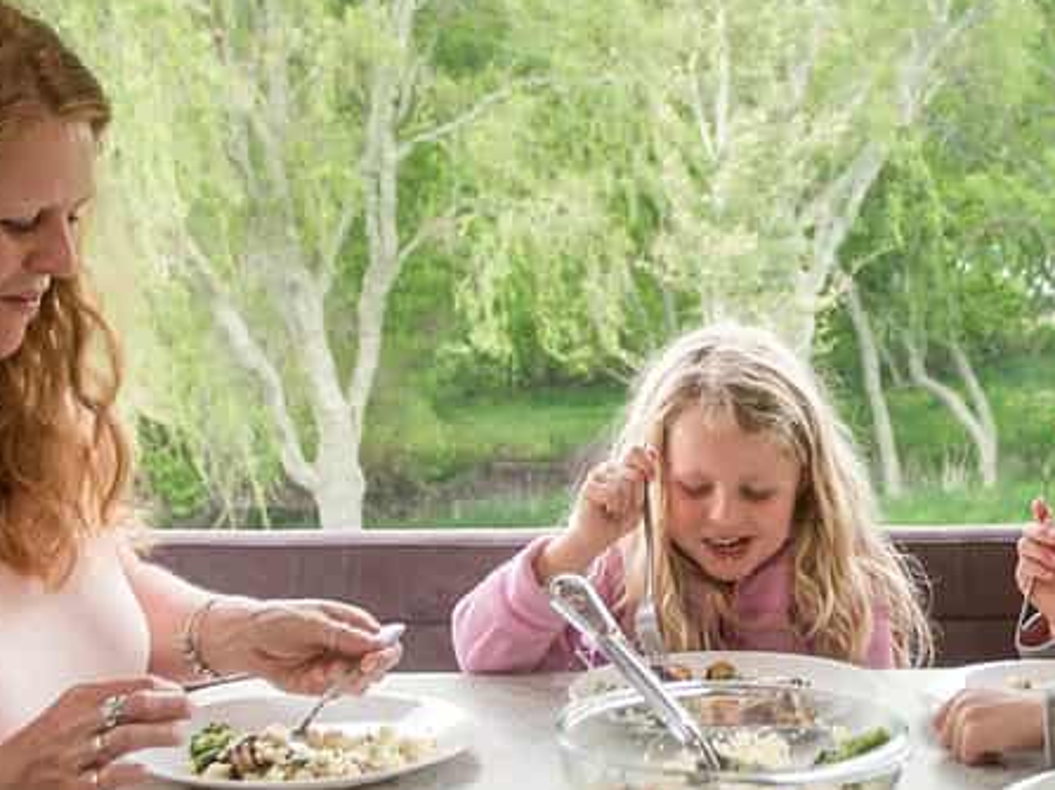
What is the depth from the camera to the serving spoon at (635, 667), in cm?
175.4
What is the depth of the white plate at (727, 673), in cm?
212.9
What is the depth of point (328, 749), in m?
1.805
